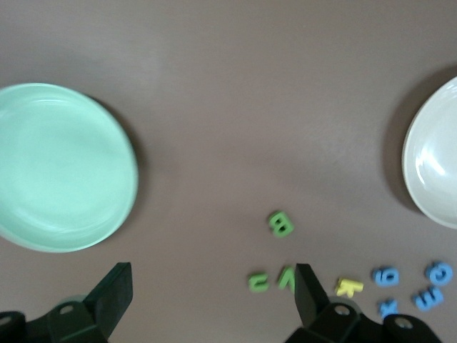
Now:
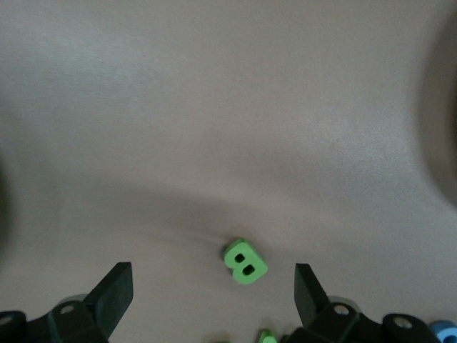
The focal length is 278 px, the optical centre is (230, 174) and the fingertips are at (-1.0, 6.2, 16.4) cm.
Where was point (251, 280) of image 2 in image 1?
[284, 235]
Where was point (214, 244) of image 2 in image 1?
[263, 213]
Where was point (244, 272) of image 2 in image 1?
[280, 230]
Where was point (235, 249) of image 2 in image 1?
[276, 216]
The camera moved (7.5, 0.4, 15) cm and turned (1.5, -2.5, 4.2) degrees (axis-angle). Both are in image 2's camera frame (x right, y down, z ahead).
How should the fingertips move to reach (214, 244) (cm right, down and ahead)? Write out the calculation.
Match in image 1: (263, 213)
Lens distortion: small
Corrected for the turn = (263, 213) rotated by (-1.5, 2.5, -4.2) degrees = (279, 218)
Parallax in x = 279 − 214 = 65 px
Pixels from centre = 279 − 230 = 49 px
Depth = (focal length × move right − pixels from centre × move ahead) / parallax = (278 × 7.5 − 49 × 15) / 65 = (2085 − 735) / 65 = 1350 / 65 = 20.8 cm
Right of the camera = (x − centre x) × depth / focal length = (214 − 230) × 20.8 / 278 = -1.2 cm
Down from the camera = (y − centre y) × depth / focal length = (244 − 174) × 20.8 / 278 = 5.2 cm
Offset = (right, down, depth) − fingertips = (-1.2, 5.2, 20.8) − (-1.0, 6.2, 16.4) = (-0.2, -1.0, 4.4) cm
Between the fingers? no
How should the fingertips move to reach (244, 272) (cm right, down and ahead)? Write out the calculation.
Match in image 1: (280, 230)
Lens distortion: small
Corrected for the turn = (280, 230) rotated by (-1.5, 2.5, -4.2) degrees = (297, 234)
Parallax in x = 297 − 244 = 53 px
Pixels from centre = 297 − 230 = 67 px
Depth = (focal length × move right − pixels from centre × move ahead) / parallax = (278 × 7.5 − 67 × 15) / 53 = (2085 − 1005) / 53 = 1080 / 53 = 20.4 cm
Right of the camera = (x − centre x) × depth / focal length = (244 − 230) × 20.4 / 278 = 1.0 cm
Down from the camera = (y − centre y) × depth / focal length = (272 − 174) × 20.4 / 278 = 7.2 cm
Offset = (right, down, depth) − fingertips = (1.0, 7.2, 20.4) − (-1.0, 6.2, 16.4) = (2.0, 1.0, 4.0) cm
Between the fingers? no
